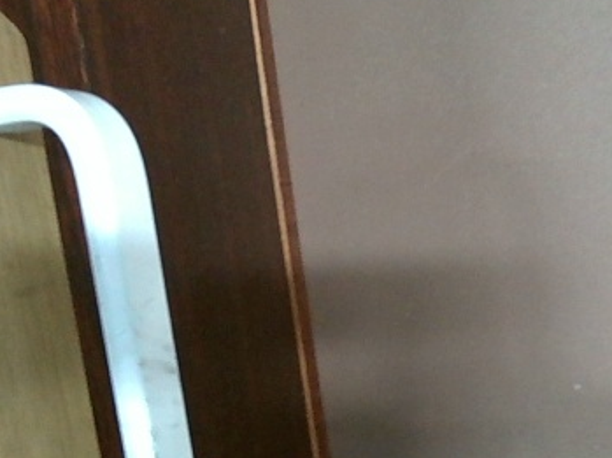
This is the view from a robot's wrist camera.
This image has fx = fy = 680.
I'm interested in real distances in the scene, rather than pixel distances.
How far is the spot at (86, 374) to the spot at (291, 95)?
It comes to 6.2 inches.
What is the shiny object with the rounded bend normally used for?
Gripping to pull something open
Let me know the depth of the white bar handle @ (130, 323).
Maybe 5.2 inches.
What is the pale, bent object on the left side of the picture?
A bar handle
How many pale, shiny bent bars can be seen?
One
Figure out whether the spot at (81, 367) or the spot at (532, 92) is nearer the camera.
the spot at (81, 367)
